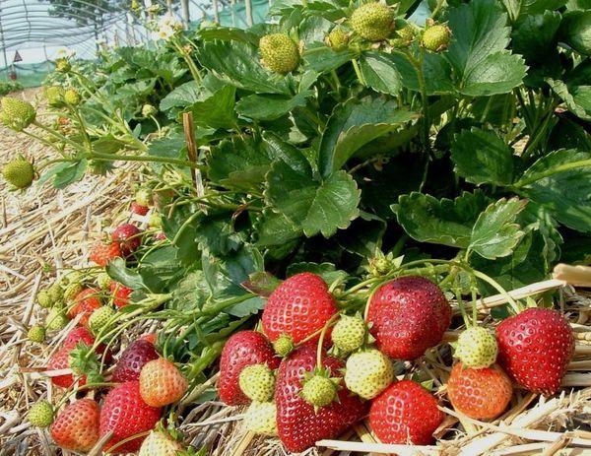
How wide does the hand have to open to take the red ripe strawberry at x=536, y=349 (cm)?
3.3cm.
What would you say the width of the strawberry stem at x=322, y=339 is (cm)?
0.2cm.
Any idea how wide the unripe green strawberry at x=368, y=373 is (cm)?
2.0cm.
Which is the closer of the two, the unripe green strawberry at x=368, y=373 or the green strawberry leaf at x=249, y=160?
The unripe green strawberry.
The green strawberry leaf at x=249, y=160 from the strawberry stem at x=322, y=339, distance (cm)?
13.9cm.
From the image, estimate how long the cluster of strawberries at x=363, y=373 really is. Give it in cm.
15.7cm.
The cluster of strawberries at x=363, y=373 is how far from the camera (cm)?
43.3cm.
